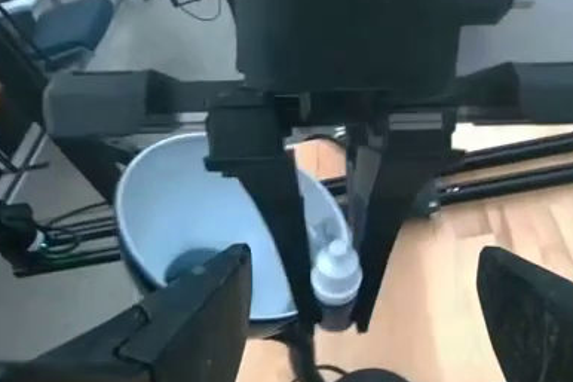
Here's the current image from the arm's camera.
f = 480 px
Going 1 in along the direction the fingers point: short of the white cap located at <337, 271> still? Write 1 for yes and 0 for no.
1

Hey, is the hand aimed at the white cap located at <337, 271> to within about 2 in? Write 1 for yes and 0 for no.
1

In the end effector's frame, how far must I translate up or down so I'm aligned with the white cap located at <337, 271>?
1.0 in down

